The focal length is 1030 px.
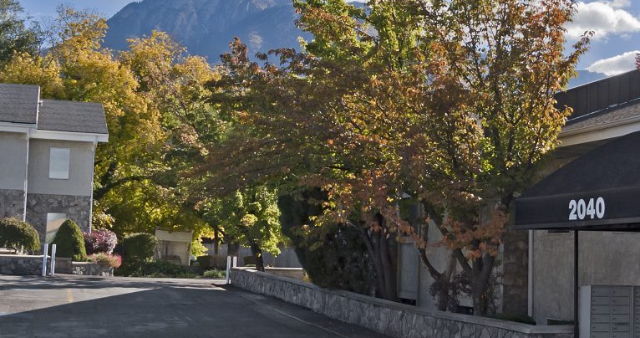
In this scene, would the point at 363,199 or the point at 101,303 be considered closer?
the point at 363,199

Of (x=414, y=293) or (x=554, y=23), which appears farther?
(x=414, y=293)

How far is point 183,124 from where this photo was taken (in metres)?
47.5

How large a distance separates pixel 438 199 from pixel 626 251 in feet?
13.8

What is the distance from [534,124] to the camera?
17.9m

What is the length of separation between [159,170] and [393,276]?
97.7 ft

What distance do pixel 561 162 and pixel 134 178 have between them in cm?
4216

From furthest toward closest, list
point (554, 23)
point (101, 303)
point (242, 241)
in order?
1. point (242, 241)
2. point (101, 303)
3. point (554, 23)

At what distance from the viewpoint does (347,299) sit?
2580cm

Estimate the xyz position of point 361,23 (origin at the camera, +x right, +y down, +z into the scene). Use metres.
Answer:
(1.15, -3.99, 28.45)

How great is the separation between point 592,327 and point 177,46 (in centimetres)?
5257

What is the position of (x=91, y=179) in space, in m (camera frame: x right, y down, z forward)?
(-10.85, 0.49, 51.09)

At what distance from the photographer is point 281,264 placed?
64242 mm

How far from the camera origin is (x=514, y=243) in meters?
21.4

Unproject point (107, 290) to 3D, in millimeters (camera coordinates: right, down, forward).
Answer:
(-6718, 3875, 33997)

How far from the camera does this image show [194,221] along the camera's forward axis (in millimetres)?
58710

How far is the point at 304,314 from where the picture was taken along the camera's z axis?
27575 mm

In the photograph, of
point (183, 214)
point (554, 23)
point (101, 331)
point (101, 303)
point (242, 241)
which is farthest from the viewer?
point (183, 214)

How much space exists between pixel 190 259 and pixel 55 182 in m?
16.1

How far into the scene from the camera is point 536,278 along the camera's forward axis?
22145mm

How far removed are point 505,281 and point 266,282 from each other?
15.7 metres

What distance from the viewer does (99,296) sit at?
3109cm

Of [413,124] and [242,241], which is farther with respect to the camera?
[242,241]
